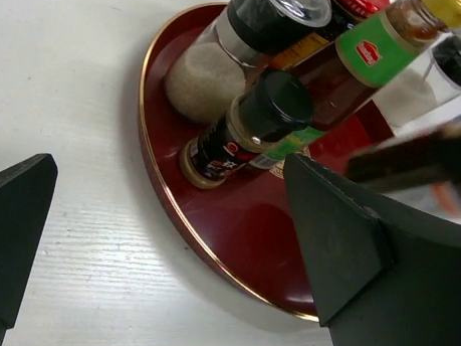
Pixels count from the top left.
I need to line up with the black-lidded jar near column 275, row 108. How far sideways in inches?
2.3 to the right
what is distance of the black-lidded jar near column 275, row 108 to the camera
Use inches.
8.6
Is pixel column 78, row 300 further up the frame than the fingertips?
no
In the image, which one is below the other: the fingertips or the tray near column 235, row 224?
the tray near column 235, row 224
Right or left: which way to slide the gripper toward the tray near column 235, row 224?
right
